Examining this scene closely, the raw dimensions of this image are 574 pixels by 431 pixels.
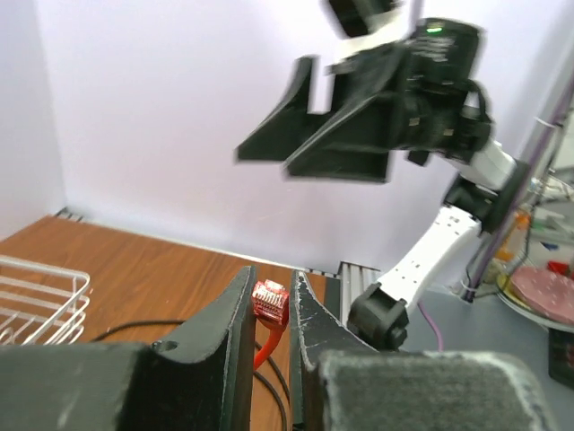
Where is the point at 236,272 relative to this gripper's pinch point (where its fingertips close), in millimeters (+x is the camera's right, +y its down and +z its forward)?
(-117, 95, 627)

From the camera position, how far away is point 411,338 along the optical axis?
680mm

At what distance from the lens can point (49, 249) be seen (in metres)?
0.738

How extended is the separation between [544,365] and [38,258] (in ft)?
3.360

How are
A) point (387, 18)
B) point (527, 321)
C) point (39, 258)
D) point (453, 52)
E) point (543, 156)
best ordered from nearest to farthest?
point (387, 18) → point (453, 52) → point (543, 156) → point (39, 258) → point (527, 321)

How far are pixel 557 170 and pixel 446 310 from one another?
360mm

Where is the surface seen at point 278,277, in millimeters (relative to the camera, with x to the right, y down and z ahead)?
(-32, 133, 785)

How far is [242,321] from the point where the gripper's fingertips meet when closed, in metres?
0.050

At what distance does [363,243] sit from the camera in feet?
2.763

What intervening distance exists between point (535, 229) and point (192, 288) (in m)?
1.177

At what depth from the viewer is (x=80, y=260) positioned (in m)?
0.723

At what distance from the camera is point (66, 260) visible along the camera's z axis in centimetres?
71.5

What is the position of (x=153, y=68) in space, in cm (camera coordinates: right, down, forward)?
(-29.4, -31.6, 73.3)

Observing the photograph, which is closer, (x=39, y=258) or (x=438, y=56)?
(x=438, y=56)

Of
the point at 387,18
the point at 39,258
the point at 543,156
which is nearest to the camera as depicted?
the point at 387,18

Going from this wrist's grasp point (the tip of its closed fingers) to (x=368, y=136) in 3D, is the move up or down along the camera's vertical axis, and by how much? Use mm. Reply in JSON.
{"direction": "up", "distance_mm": 84}

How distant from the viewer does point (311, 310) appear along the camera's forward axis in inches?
3.78

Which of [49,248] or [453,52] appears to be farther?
[49,248]

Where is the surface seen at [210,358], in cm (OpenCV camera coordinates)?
(-1.5, 2.5, 6.2)

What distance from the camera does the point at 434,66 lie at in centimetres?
31.3

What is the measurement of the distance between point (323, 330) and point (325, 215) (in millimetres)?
745

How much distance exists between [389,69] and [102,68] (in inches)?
28.80

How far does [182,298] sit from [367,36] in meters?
0.566

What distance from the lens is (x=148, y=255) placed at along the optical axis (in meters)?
0.776

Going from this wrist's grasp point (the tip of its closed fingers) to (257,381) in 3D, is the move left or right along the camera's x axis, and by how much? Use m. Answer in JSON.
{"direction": "left", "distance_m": 0.047}

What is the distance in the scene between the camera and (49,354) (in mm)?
32

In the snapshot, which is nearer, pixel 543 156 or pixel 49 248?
pixel 543 156
